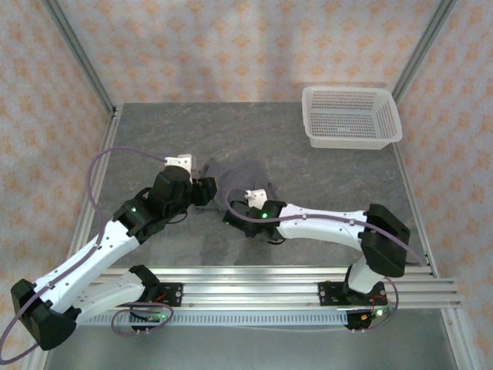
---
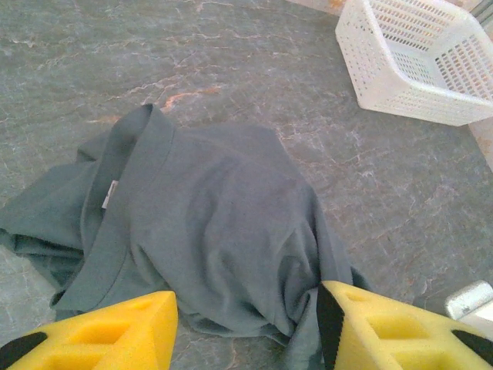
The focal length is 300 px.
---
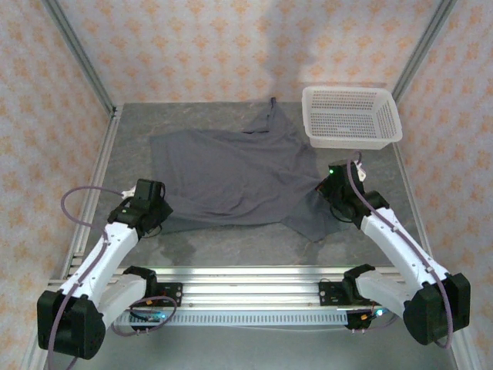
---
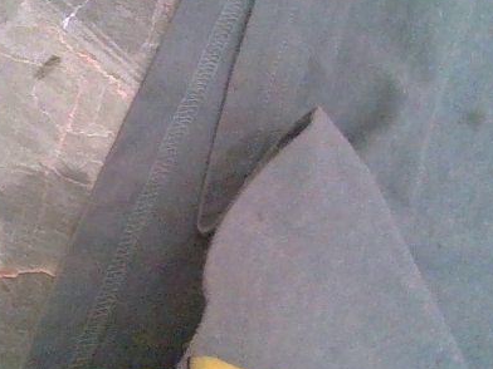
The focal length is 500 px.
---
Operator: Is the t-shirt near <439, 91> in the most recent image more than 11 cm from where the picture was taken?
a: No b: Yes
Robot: b
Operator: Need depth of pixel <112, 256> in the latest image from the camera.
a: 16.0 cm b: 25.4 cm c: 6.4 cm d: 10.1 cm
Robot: a
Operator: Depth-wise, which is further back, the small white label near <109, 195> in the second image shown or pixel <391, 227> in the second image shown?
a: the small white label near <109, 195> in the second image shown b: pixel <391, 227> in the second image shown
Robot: b
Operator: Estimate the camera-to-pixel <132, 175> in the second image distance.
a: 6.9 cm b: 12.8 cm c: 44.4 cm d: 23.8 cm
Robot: d
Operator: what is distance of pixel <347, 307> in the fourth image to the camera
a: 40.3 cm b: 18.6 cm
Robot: b
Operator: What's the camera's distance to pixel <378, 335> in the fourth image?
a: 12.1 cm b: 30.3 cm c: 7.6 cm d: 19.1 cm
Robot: d
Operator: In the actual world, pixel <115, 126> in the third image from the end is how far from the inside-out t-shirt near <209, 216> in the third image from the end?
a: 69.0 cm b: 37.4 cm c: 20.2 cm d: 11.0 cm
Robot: d
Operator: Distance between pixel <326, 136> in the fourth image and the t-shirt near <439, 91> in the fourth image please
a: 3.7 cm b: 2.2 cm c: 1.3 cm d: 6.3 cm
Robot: d
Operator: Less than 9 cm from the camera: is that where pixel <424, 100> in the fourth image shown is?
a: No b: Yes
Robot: a
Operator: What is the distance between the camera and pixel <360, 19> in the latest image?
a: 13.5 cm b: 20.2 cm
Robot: b
